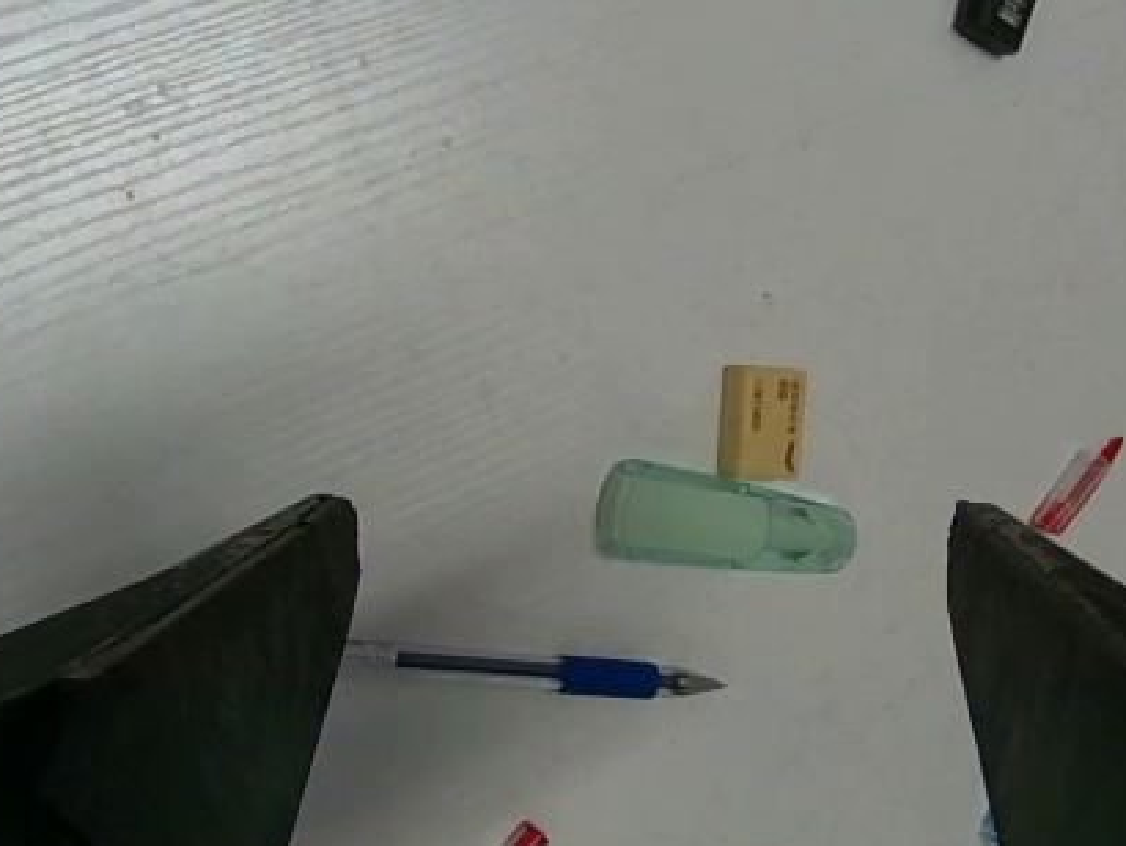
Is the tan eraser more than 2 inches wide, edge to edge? No
